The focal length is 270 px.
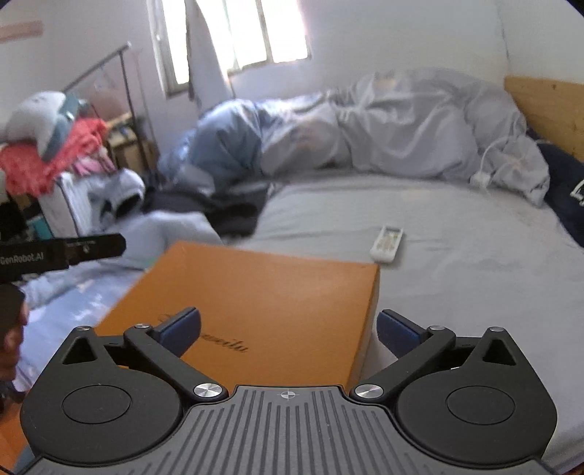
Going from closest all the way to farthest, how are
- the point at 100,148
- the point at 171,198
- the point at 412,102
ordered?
1. the point at 171,198
2. the point at 412,102
3. the point at 100,148

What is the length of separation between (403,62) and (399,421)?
1441 millimetres

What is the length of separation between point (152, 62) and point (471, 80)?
1698mm

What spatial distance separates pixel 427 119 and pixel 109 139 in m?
1.52

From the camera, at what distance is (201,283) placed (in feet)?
0.97

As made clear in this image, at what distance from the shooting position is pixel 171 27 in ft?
3.68

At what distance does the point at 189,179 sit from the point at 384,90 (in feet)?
2.58

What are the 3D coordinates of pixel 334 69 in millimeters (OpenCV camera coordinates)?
(211, -862, 1123)

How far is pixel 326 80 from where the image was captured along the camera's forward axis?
1.16 metres

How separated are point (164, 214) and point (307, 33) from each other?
3.733 ft

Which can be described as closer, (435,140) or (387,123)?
(435,140)

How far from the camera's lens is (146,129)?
146.4 cm

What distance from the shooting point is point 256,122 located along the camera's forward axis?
0.93 metres

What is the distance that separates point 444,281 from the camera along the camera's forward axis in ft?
1.26

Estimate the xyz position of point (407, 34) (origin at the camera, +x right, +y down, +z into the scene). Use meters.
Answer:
(0.560, -1.023, 0.936)

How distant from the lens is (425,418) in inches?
1.75

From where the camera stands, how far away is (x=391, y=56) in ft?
3.35

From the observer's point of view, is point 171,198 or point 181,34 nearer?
point 171,198

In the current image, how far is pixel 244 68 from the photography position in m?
1.24

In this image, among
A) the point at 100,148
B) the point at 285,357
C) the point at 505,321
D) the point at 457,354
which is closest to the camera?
the point at 457,354

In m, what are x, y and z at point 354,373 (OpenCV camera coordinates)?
(0.052, 0.103, 0.204)

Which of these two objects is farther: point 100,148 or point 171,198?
point 100,148

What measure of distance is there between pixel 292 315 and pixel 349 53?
132.3 cm
